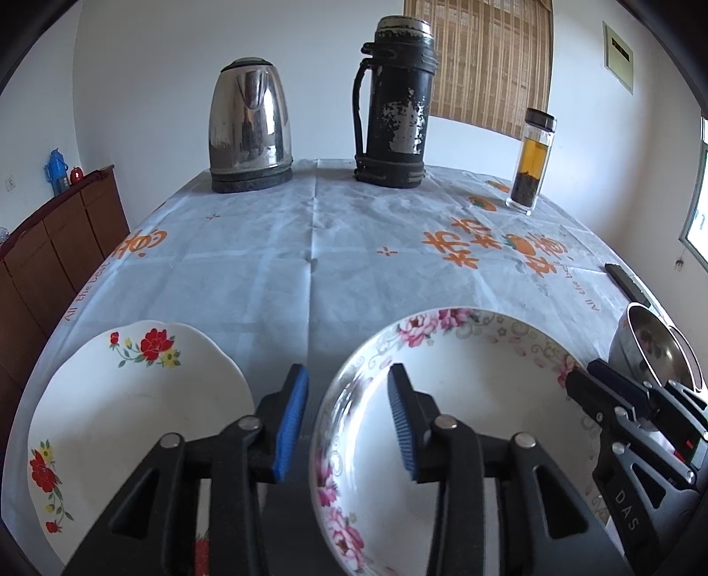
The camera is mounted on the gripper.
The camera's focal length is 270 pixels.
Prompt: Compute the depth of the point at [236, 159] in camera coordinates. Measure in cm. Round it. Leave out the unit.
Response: 38

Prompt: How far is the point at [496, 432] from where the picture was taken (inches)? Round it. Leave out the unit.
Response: 5

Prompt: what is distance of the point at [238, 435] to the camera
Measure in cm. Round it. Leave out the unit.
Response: 7

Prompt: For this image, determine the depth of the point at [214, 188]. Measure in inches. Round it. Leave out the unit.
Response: 16

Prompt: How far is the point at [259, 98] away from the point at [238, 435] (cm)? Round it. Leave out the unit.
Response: 46

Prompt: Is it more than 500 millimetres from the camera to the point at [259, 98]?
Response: No.

